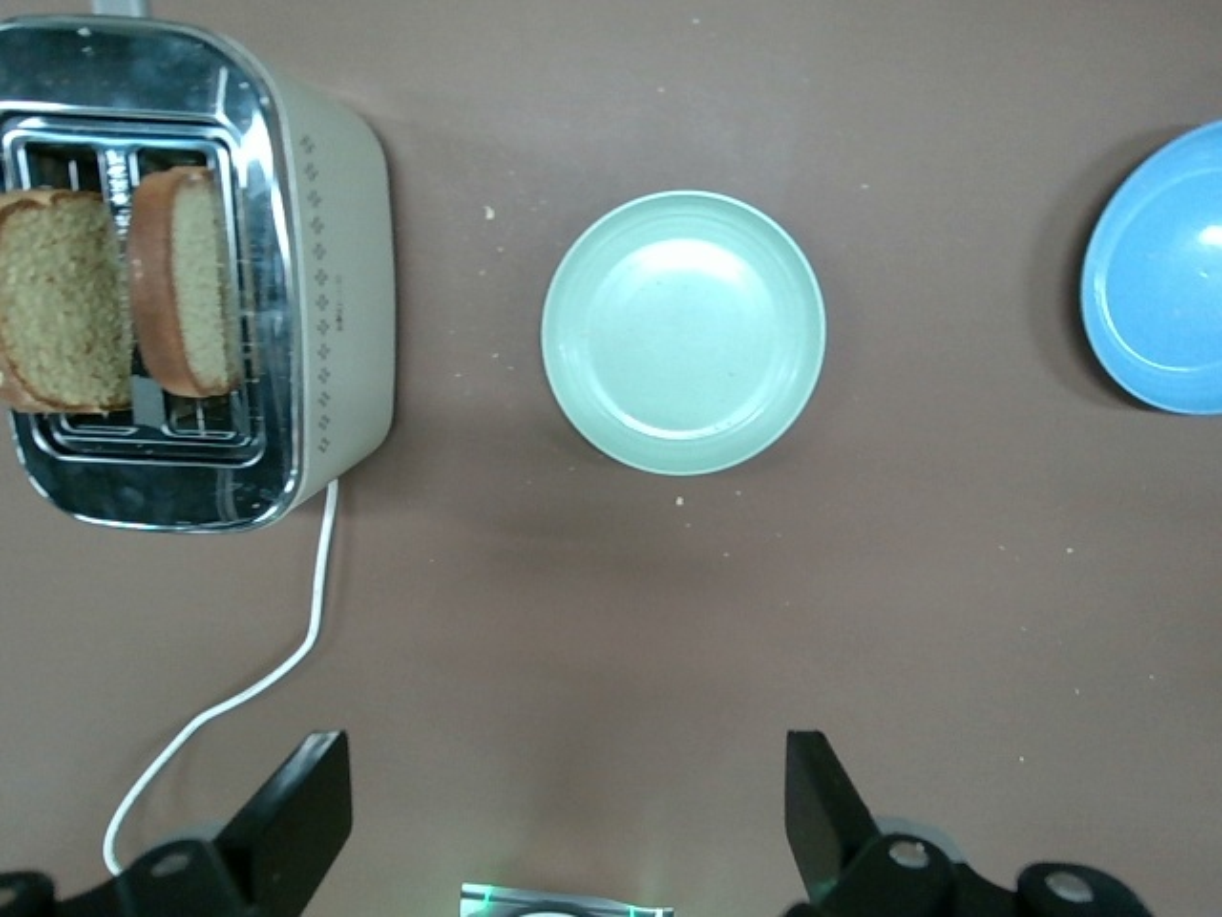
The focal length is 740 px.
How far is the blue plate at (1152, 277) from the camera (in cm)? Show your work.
Actual size ~ 17.0 cm
Opposite edges: (1151, 157), (1151, 404)
Size in the image = 404 - 157 = 247 px
Distance = focal length * actual size / size in the image = 740 * 17.0 / 247 = 50.9 cm
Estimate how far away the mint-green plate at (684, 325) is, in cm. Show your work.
Actual size ~ 19.9 cm
Opposite edges: (683, 191), (683, 474)
Size in the image = 474 - 191 = 283 px
Distance = focal length * actual size / size in the image = 740 * 19.9 / 283 = 52.0 cm
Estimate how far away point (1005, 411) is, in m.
0.556
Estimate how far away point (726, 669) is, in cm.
61.6
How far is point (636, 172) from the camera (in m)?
0.516
